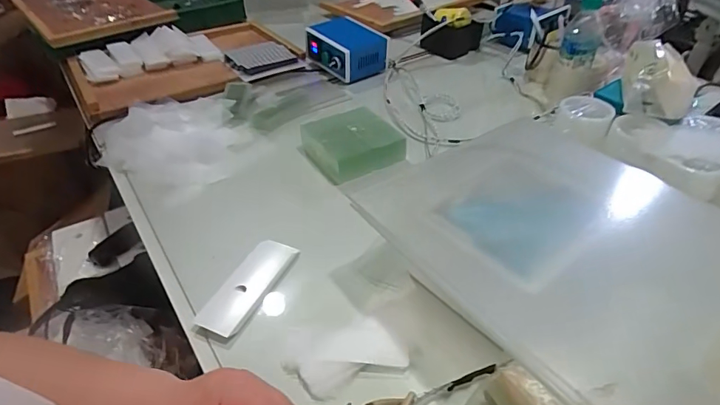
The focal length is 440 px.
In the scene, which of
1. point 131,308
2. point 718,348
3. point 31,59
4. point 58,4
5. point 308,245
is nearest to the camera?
point 718,348

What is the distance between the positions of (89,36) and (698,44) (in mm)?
1579

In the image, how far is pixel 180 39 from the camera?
1069 millimetres

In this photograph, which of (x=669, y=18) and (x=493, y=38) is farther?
(x=493, y=38)

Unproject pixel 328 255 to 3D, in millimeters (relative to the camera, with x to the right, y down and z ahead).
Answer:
(-44, 74, 623)

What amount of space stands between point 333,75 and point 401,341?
2.366 ft

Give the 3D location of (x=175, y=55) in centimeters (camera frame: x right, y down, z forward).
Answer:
(-42.9, -34.2, 103.4)

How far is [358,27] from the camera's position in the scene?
1097mm

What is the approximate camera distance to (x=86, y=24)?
1126 millimetres

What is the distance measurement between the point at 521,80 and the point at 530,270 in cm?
71.1

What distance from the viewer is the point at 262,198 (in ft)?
2.37

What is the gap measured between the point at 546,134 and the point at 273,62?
65.8cm

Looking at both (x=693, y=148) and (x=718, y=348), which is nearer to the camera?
(x=718, y=348)

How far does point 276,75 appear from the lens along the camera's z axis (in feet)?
3.35

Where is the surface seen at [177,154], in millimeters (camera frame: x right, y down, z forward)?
(-320, -83, 776)

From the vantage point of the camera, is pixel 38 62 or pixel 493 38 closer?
pixel 493 38

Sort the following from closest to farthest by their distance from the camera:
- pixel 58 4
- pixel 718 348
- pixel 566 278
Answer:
1. pixel 718 348
2. pixel 566 278
3. pixel 58 4

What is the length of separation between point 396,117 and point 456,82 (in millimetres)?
268

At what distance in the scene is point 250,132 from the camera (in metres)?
0.86

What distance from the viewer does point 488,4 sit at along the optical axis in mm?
1421

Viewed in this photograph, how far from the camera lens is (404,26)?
4.009 ft

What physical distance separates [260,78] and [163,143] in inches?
11.53

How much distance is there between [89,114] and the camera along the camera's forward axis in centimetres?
87.9
